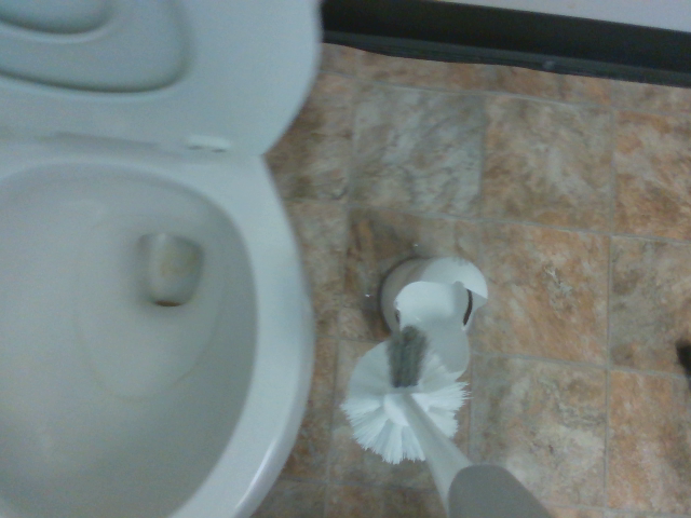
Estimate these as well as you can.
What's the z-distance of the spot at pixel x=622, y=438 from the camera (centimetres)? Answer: It's roughly 95.8 cm from the lens.
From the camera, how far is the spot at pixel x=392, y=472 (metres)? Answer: Somewhere near 0.933 m.
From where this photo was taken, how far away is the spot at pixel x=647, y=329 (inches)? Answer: It's 38.6 in away.
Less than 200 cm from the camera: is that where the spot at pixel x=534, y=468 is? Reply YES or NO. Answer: YES
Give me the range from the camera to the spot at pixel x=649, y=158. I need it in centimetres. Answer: It's roughly 100.3 cm from the lens.
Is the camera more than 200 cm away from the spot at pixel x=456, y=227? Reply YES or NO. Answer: NO
